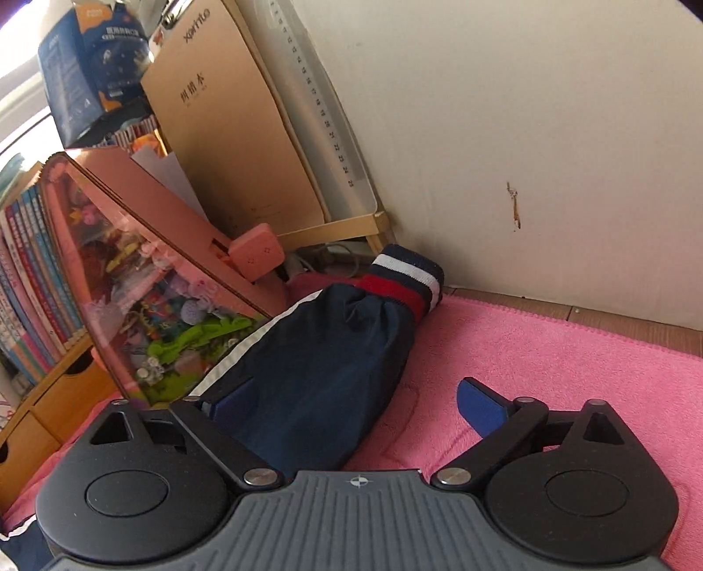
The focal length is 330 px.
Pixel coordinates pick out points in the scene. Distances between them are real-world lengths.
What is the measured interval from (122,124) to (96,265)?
0.733 feet

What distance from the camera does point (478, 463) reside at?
6.0cm

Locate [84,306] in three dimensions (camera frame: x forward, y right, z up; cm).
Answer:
(18.7, -20.9, -0.2)

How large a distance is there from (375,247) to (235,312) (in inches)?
4.64

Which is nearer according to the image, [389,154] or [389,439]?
[389,439]

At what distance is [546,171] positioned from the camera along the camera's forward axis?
5.58 inches

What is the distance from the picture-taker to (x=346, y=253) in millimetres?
278

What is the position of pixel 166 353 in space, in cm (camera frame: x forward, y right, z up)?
(22.6, -15.2, -3.9)

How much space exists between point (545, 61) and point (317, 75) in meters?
0.156

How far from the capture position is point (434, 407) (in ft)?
0.491

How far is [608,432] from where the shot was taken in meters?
0.066

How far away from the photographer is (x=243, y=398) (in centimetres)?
10.7

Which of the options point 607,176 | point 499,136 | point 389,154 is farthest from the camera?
point 389,154

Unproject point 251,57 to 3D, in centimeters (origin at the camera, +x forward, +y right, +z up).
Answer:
(19.0, -8.2, 18.9)

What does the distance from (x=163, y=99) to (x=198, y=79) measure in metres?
0.076

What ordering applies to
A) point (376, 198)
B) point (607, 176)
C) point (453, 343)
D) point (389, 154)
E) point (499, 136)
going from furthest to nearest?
point (376, 198)
point (389, 154)
point (453, 343)
point (499, 136)
point (607, 176)

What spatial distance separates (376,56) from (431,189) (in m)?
0.095

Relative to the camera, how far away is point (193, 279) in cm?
20.7

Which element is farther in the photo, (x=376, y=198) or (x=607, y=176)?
(x=376, y=198)

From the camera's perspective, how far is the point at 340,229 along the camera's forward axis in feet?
0.824

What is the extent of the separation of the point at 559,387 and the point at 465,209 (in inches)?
4.80

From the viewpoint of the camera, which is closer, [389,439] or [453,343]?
[389,439]

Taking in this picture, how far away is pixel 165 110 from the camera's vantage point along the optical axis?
0.882 feet
